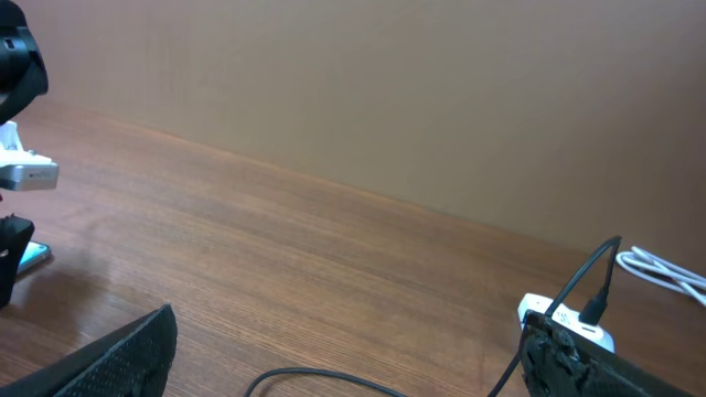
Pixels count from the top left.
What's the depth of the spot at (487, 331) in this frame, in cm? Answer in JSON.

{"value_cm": 37}

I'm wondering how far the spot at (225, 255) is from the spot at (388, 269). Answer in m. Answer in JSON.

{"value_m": 0.19}

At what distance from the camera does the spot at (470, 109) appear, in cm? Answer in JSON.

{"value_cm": 54}

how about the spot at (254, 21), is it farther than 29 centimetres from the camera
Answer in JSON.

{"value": true}

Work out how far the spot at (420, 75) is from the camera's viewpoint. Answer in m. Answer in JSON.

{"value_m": 0.54}

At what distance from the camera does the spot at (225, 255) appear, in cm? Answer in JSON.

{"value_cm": 40}

